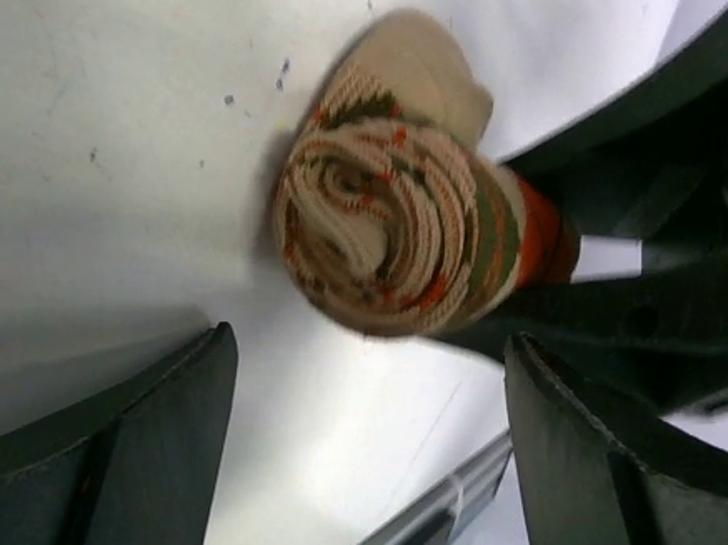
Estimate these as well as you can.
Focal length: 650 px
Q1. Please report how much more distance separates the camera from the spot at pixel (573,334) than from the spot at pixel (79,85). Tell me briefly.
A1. 2.0 inches more distance.

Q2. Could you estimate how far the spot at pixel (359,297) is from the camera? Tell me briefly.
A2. Depth: 5.2 inches.

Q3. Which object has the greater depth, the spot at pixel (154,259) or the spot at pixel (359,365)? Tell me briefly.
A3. The spot at pixel (359,365) lies farther out.

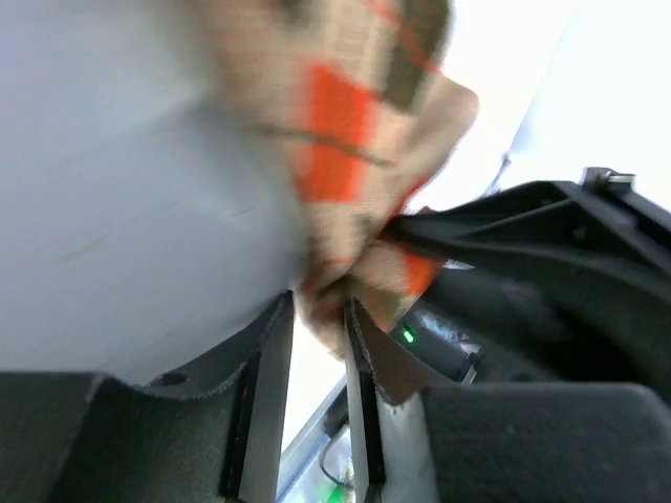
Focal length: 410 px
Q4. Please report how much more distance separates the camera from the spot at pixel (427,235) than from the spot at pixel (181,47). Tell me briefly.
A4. 4.0 inches more distance.

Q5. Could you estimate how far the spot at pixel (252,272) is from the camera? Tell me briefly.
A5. Depth: 4.8 inches.

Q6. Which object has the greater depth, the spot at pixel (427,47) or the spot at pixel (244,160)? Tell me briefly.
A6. The spot at pixel (427,47) lies farther out.

